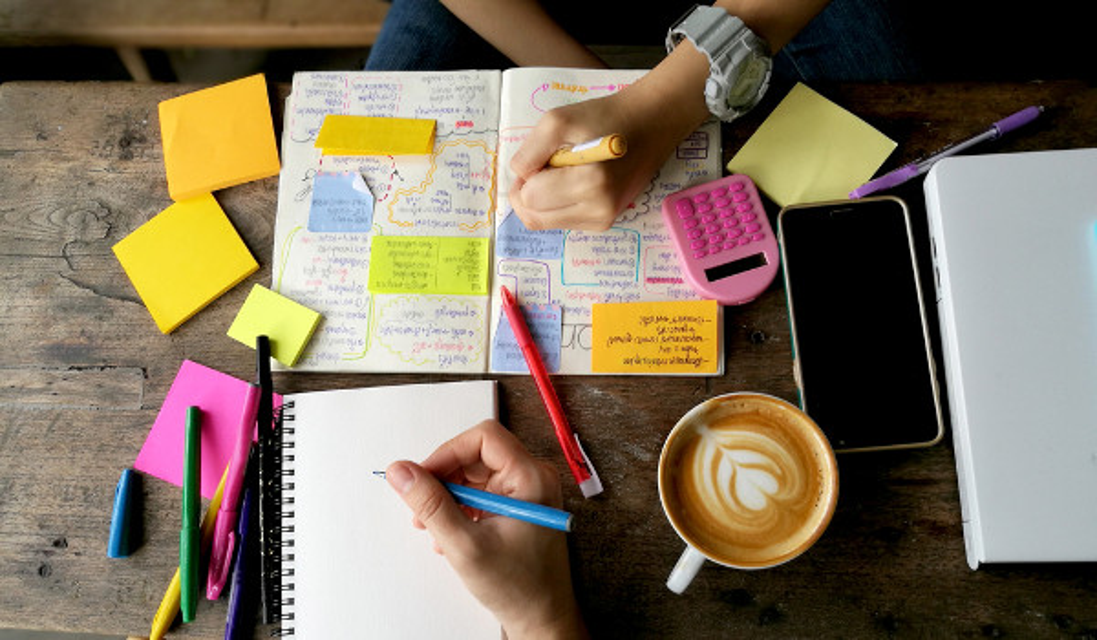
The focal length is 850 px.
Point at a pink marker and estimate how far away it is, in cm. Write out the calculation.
Position in the image: (233, 496)
Endpoints: (213, 598), (255, 384)
Size in the image = √((255 - 213)² + (598 - 384)²) = 218 px
True size ≈ 13.5 cm
Distance from the camera = focal length × true size / size in the image = 850 × 13.5 / 218 = 52.6 cm
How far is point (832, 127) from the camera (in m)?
0.559
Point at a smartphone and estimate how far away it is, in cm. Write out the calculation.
Position in the image: (860, 324)
Endpoints: (834, 202), (887, 448)
Size in the image = √((887 - 834)² + (448 - 202)²) = 252 px
True size ≈ 15.1 cm
Distance from the camera = focal length × true size / size in the image = 850 × 15.1 / 252 = 50.9 cm
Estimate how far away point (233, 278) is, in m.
0.570
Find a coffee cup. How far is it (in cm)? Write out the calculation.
Position in the image: (745, 483)
Endpoints: (668, 587), (803, 412)
Size in the image = √((803 - 668)² + (587 - 412)²) = 221 px
True size ≈ 12.3 cm
Distance from the camera = focal length × true size / size in the image = 850 × 12.3 / 221 = 47.3 cm
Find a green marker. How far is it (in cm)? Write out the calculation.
Position in the image: (191, 514)
Endpoints: (187, 620), (192, 406)
Size in the image = √((192 - 187)² + (620 - 406)²) = 214 px
True size ≈ 13.0 cm
Distance from the camera = focal length × true size / size in the image = 850 × 13.0 / 214 = 51.6 cm
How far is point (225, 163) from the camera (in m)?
0.588
